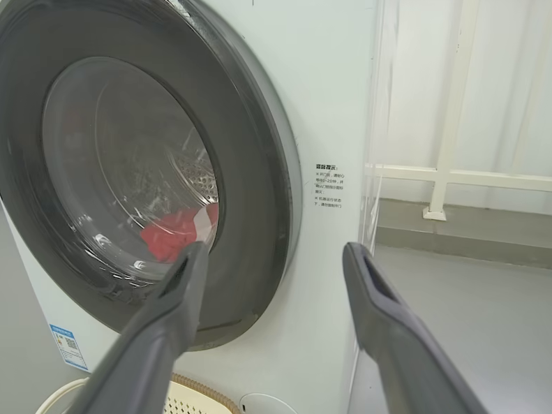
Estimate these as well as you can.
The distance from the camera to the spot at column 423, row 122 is 129cm.
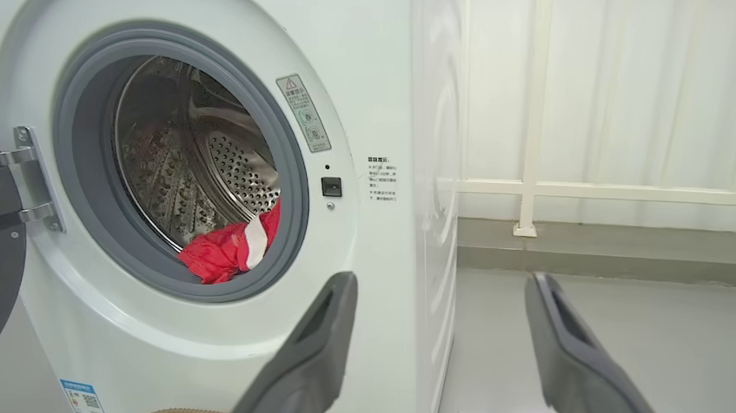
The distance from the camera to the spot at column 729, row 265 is 110cm.
